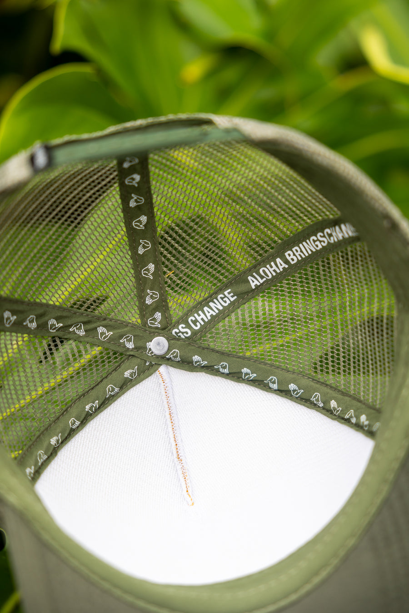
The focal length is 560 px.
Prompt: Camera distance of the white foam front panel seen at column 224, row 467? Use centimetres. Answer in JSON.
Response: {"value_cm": 27.6}

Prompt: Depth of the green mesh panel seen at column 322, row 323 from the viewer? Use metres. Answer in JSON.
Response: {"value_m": 0.281}

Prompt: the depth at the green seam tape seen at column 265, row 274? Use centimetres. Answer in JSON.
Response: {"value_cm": 28.6}

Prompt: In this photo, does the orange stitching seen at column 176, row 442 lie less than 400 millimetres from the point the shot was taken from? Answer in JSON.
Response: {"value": true}

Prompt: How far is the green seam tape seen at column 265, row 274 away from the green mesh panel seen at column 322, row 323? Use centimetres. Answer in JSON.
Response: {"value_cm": 3.8}

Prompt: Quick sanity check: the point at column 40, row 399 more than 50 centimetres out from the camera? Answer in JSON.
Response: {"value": false}

